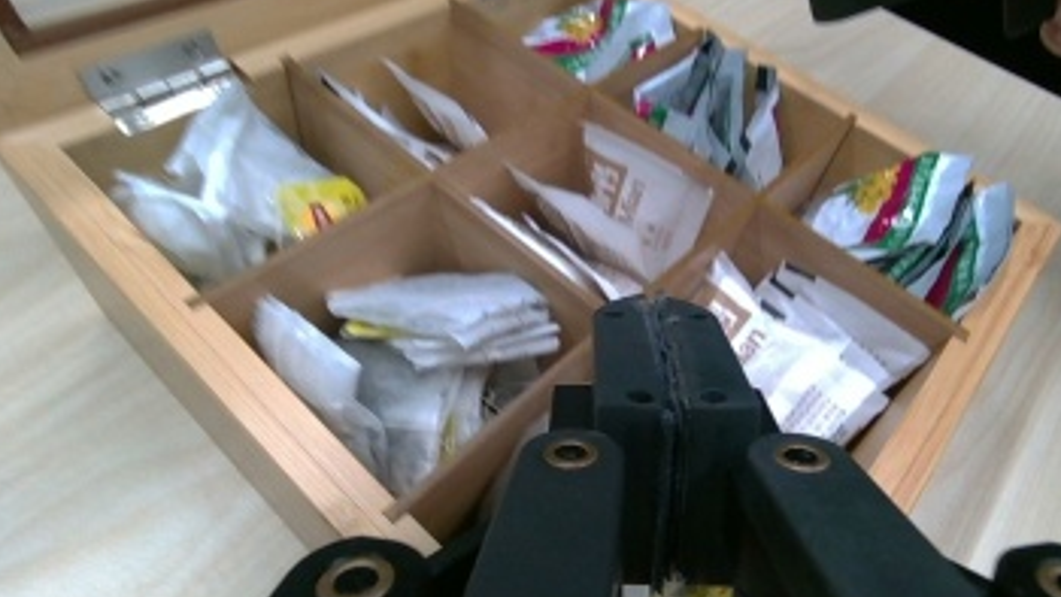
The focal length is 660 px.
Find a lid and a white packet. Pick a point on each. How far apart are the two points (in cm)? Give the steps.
Lid: at (16, 86), depth: about 17.0 cm
White packet: at (310, 362), depth: about 14.8 cm
Difference across the image: about 11.1 cm
Depth difference = 17.0 - 14.8 = 2.2 cm
Total distance = sqrt(difference across the image^2 + depth difference^2) = sqrt(11.1^2 + 2.2^2) = 11.3 cm
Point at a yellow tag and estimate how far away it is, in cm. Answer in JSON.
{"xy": [313, 201], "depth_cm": 18.8}
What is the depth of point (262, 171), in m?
0.18
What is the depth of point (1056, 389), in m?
0.28
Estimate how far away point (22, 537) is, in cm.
18.1
